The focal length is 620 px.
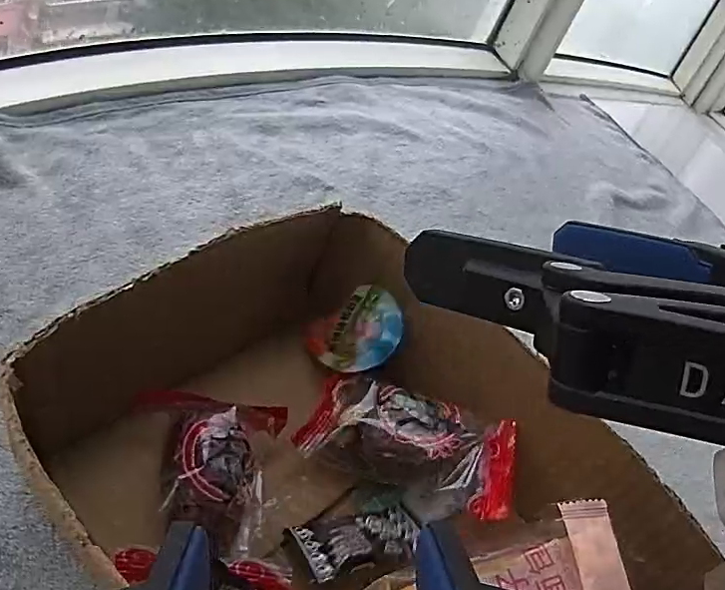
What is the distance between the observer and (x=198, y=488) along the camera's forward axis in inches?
6.94

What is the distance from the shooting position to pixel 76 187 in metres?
0.313

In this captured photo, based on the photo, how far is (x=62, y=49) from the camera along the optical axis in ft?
1.204

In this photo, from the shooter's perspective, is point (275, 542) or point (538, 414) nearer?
point (275, 542)

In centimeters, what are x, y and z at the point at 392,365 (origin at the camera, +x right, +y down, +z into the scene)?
(1.4, 3.2, 28.2)

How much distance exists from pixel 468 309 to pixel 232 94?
35.0 centimetres

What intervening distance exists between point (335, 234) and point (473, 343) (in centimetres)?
7.6

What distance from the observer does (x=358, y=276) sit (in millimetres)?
278

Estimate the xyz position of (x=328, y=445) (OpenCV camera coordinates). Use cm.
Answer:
(-1.3, 5.7, 22.9)

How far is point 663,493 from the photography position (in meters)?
0.218

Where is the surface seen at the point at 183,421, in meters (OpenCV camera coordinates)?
(-0.061, 0.043, 0.200)

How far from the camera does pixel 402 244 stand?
262 mm

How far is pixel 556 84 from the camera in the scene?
76.3 cm

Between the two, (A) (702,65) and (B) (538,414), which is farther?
(A) (702,65)

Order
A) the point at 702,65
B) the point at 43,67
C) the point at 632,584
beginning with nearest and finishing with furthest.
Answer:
the point at 632,584
the point at 43,67
the point at 702,65

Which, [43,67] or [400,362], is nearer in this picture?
[400,362]

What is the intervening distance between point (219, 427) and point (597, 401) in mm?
135

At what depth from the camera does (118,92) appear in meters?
0.381

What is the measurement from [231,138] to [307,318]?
0.167 m

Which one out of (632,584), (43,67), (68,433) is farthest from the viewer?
(43,67)

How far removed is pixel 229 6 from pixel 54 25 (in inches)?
5.56

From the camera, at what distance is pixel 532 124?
2.002 feet

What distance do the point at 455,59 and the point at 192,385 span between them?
51.1cm
